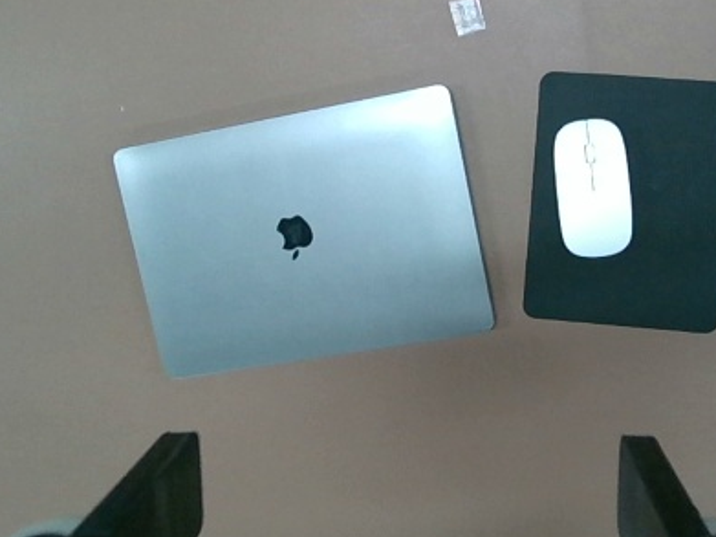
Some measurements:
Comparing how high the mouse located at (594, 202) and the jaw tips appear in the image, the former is higher.
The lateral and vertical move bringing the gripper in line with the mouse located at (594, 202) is 0.122 meters to the right and 0.010 meters up.
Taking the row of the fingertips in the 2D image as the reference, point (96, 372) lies above it.
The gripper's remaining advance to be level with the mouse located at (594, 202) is 0.420 meters.
